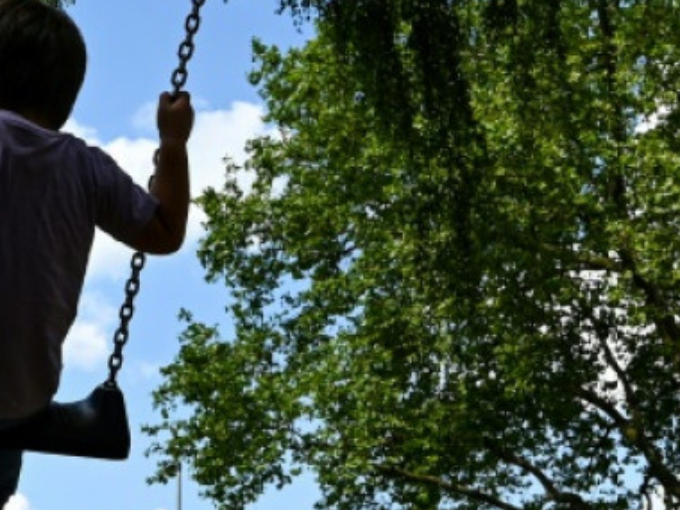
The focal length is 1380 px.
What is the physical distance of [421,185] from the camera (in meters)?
9.46

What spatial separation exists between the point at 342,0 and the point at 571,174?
1060cm

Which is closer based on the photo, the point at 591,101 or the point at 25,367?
the point at 25,367

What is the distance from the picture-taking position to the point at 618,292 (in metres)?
17.8

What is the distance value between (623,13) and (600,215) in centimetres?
281

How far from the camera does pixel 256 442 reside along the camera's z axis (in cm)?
1896

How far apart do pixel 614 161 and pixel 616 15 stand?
7.66 feet

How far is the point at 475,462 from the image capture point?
1883cm

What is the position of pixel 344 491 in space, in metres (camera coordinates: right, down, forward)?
(0.04, 3.13, 18.58)

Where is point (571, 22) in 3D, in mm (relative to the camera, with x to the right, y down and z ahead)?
(3026, -3075, 18659)

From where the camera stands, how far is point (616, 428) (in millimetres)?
19559

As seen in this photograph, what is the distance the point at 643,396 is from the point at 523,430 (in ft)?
5.79

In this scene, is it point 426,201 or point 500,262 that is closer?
point 426,201

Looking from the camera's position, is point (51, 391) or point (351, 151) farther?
point (351, 151)

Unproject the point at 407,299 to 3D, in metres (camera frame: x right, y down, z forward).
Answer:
(0.87, 0.59, 18.61)

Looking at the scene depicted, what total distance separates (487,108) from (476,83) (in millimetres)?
476

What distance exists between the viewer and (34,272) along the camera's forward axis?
277 cm

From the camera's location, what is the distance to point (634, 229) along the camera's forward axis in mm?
17268

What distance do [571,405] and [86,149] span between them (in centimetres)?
1657

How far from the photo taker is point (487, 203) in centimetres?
1589

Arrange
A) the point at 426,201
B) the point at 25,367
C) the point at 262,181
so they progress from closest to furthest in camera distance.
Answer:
the point at 25,367 → the point at 426,201 → the point at 262,181

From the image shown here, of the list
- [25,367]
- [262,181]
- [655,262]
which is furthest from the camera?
[262,181]

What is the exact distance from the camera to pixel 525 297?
17.9 metres
